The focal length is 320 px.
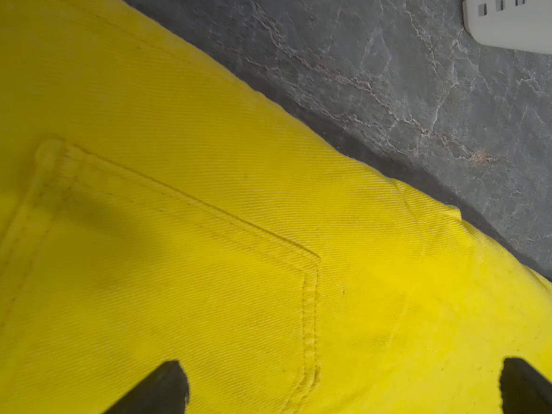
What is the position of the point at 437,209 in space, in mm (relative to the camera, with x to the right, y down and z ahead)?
(104, 2, 189)

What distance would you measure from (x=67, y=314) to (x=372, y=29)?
0.617 feet

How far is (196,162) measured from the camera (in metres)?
0.137

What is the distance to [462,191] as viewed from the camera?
22.7 cm

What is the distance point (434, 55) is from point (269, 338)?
0.190 m

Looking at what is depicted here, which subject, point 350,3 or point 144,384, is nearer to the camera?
point 144,384

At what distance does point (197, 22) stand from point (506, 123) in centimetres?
24.4

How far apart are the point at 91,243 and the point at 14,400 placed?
0.057 meters

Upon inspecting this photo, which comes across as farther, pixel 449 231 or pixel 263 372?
pixel 449 231

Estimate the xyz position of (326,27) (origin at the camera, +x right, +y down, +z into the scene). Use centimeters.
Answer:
(2.7, -8.8, 16.1)

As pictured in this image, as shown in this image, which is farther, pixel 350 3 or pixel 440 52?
pixel 440 52

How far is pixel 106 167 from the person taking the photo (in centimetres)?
12.8

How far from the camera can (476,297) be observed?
0.224 metres

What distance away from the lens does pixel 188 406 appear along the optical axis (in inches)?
6.08

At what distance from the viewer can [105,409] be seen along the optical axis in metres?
0.143

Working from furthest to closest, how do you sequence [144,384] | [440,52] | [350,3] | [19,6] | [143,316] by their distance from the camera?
[440,52], [350,3], [143,316], [19,6], [144,384]

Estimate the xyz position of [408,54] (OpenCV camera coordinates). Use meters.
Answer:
(0.082, -0.089, 0.183)

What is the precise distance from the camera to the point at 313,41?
0.524 feet

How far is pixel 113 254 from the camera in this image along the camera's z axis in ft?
0.443

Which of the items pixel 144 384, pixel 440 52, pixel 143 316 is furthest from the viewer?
pixel 440 52

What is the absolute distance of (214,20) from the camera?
14.2 centimetres

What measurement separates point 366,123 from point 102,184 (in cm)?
13.2

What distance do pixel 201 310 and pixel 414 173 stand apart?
0.151 meters
